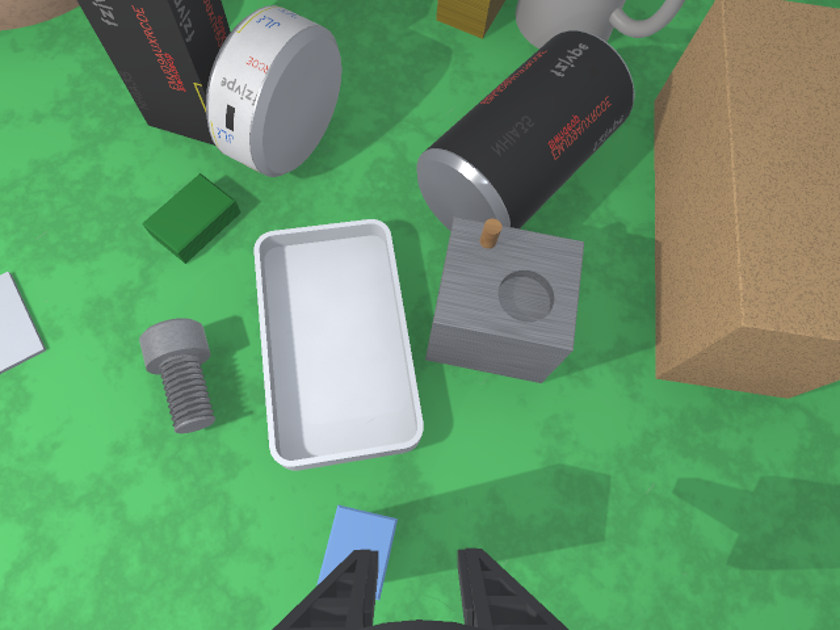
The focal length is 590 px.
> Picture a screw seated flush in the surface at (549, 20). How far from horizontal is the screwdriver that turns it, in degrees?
approx. 0 deg
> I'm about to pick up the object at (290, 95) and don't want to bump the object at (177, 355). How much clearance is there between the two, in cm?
approx. 8.8 cm
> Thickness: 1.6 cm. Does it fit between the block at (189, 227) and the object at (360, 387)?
yes
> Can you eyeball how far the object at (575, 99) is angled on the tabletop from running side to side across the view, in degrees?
approx. 48 deg
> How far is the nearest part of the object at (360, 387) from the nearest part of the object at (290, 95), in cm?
approx. 3.2 cm
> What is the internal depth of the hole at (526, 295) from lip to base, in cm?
approx. 0.7 cm
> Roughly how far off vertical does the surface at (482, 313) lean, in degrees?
approx. 90 deg
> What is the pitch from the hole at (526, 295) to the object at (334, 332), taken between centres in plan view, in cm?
approx. 9.2 cm
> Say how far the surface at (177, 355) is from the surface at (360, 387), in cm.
approx. 9.2 cm
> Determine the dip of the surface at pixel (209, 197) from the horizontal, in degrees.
approx. 0 deg
